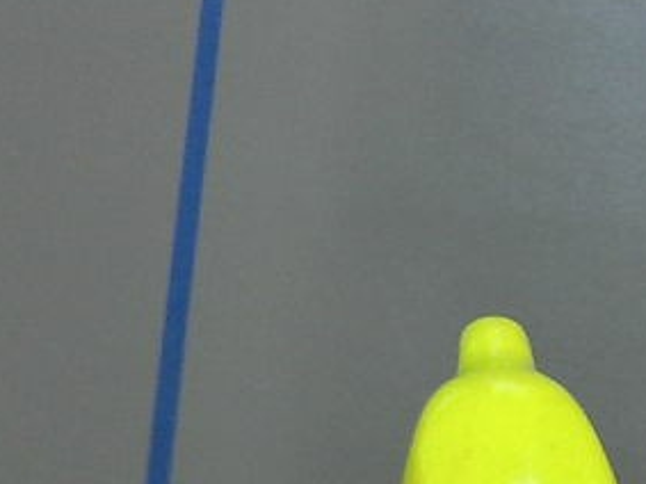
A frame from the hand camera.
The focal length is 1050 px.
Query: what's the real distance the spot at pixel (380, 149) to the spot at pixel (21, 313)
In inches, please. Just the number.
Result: 6.4
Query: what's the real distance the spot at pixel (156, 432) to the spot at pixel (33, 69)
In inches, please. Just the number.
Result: 6.8
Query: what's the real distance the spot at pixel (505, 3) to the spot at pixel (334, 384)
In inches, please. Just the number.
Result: 6.7
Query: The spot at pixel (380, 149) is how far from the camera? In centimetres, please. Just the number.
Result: 43.2
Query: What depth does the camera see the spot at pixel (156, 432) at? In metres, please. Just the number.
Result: 0.426
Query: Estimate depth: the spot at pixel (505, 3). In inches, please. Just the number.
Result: 17.1
